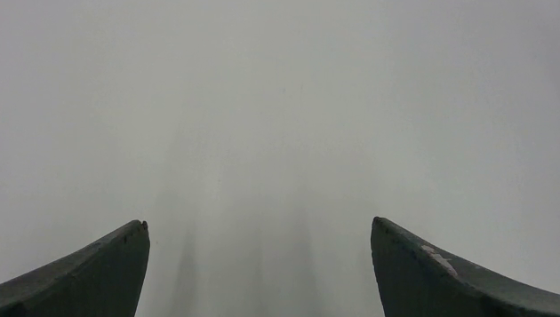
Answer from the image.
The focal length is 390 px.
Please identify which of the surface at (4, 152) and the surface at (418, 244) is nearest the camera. surface at (418, 244)
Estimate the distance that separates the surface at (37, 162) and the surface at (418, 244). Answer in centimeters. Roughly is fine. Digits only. 22
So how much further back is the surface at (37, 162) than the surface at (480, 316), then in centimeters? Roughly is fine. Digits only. 15
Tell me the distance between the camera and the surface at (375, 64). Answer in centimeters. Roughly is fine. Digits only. 28
